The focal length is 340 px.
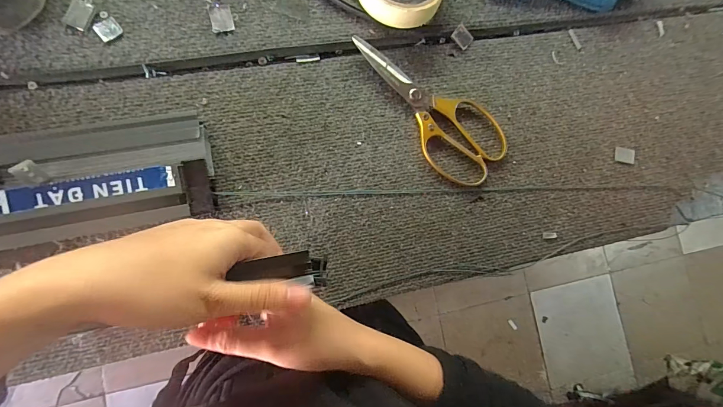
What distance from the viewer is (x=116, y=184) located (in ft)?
0.97

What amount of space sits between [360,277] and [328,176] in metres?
0.11

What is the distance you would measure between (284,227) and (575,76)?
369 millimetres

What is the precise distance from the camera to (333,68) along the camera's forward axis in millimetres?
357

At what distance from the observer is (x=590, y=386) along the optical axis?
4.893 ft

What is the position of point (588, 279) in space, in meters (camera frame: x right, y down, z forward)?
(0.998, 0.334, 1.512)

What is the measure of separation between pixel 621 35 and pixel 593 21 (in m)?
0.04

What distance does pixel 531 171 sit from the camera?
38.3 cm

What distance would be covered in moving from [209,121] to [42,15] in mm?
172

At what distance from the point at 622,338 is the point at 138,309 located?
1949 millimetres

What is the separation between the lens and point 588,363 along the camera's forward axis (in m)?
1.51

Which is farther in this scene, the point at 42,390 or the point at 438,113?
the point at 42,390

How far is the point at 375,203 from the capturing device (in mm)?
354

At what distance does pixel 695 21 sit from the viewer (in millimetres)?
418

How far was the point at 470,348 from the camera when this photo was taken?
1406mm

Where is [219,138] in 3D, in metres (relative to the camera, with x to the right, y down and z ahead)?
(-0.138, -0.063, 0.335)

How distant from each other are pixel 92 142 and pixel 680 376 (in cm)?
214.7

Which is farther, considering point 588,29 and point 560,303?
point 560,303

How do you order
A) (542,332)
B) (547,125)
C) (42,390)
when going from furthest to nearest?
(542,332) > (42,390) > (547,125)

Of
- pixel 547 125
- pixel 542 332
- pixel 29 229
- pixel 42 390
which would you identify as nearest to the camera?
pixel 29 229

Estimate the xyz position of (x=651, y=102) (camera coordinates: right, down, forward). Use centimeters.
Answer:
(34.1, -11.9, 40.5)

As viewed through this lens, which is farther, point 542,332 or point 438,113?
point 542,332

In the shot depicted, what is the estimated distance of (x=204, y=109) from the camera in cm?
33.4
